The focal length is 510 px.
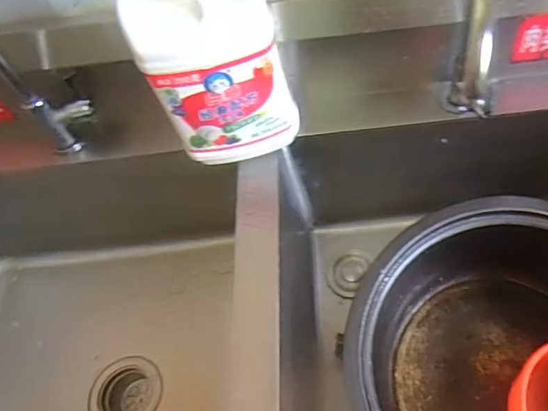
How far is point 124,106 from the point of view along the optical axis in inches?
32.56

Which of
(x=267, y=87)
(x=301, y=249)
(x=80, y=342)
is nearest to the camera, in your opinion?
(x=267, y=87)

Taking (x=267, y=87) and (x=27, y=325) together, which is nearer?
(x=267, y=87)

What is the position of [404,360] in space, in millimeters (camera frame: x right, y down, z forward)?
(198, 230, 727)

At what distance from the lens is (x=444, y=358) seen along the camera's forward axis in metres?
0.713

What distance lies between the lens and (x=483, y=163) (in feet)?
2.948

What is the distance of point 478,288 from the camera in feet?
2.431

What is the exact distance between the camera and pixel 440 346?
0.723 m

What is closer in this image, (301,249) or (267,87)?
(267,87)

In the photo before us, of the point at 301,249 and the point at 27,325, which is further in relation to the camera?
the point at 27,325

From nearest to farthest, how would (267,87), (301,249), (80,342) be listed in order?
(267,87) < (301,249) < (80,342)

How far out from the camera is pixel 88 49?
2.780 feet

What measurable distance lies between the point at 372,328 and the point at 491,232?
0.927 ft

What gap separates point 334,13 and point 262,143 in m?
0.187

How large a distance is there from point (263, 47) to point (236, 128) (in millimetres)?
105

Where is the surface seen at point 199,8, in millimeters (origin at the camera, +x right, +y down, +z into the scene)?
(-66, -193, 522)

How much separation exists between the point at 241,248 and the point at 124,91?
349mm

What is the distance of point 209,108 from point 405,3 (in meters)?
0.263

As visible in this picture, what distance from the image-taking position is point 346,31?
2.132 ft

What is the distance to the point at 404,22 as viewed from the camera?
0.611m

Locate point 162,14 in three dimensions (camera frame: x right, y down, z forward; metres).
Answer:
(-0.100, -0.183, 0.520)

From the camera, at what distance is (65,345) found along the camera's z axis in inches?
35.94

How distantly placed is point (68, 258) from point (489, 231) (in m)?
0.740
